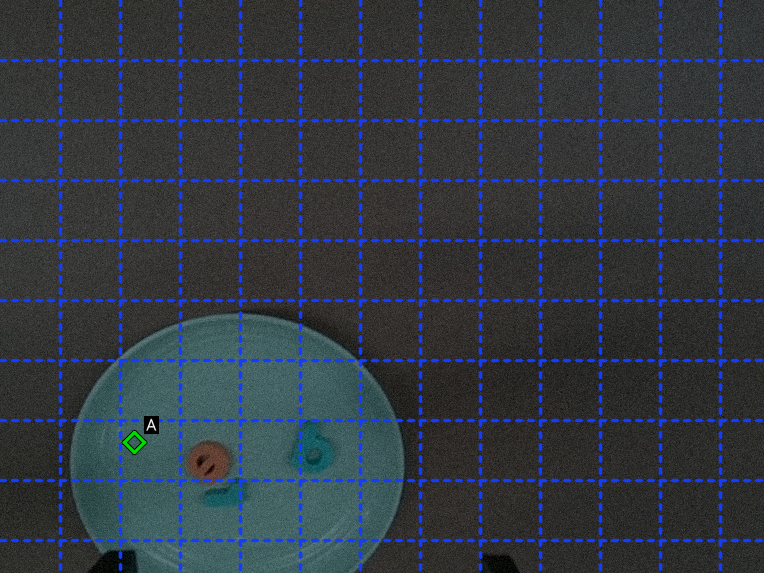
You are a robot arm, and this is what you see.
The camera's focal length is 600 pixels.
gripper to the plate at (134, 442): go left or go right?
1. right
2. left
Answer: 2
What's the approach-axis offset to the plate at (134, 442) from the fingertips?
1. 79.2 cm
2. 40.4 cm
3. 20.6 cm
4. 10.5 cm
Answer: 3
